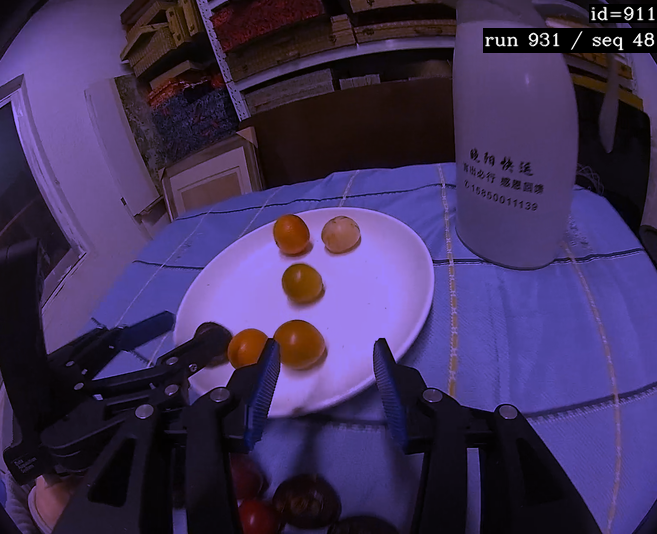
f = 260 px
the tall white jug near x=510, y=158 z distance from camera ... 6.5 inches
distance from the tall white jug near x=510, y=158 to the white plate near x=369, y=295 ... 7.0 inches
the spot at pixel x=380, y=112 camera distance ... 33.3 inches
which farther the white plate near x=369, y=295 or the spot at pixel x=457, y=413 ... the white plate near x=369, y=295
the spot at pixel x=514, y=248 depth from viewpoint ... 8.3 inches
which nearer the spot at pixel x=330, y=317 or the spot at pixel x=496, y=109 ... the spot at pixel x=496, y=109
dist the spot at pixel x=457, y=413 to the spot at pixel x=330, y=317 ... 6.9 inches
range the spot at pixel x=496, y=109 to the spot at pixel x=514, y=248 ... 5.2 inches
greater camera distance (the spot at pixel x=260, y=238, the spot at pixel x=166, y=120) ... the spot at pixel x=166, y=120
